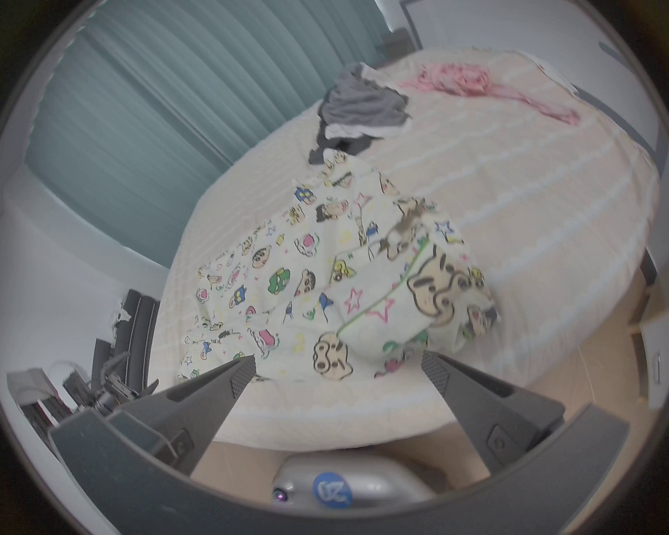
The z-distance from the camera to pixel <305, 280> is 26.4 cm.
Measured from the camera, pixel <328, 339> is 17.9 cm away.
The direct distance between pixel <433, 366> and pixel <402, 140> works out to 40.4 cm.
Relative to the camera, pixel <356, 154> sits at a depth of 36.0 cm.
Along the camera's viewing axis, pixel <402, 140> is 31.4 cm out.
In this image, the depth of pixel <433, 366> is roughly 8.2 cm.
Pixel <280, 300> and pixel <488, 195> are 33.5 cm apart.
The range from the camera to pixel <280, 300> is 27.1 cm.
